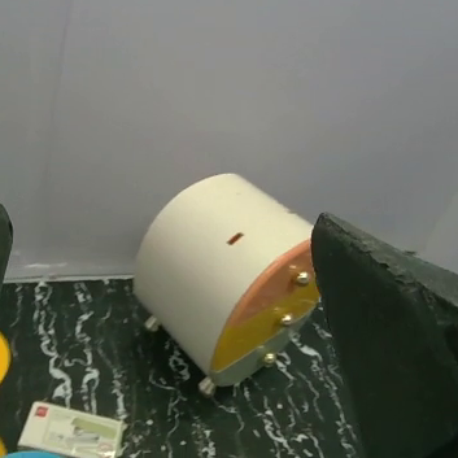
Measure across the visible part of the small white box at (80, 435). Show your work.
True size ≈ 11.3 cm
Edge pixels: (24, 424), (120, 443)
Size in the image = √((120 - 24)² + (443 - 424)²) = 98 px
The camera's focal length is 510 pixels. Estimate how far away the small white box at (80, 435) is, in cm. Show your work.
Distance = focal length · true size / size in the image = 510 · 11.3 / 98 = 58.8 cm
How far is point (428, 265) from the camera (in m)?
0.10
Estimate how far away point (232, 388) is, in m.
0.72
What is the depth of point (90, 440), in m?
0.58
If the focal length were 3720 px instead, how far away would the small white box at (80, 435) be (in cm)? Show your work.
Distance = focal length · true size / size in the image = 3720 · 11.3 / 98 = 428.9 cm
